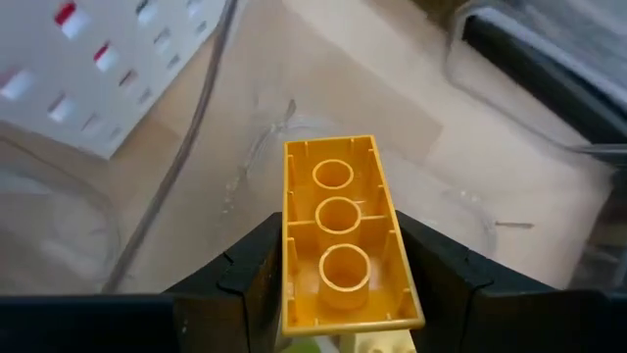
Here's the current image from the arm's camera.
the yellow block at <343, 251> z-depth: 8.7cm.
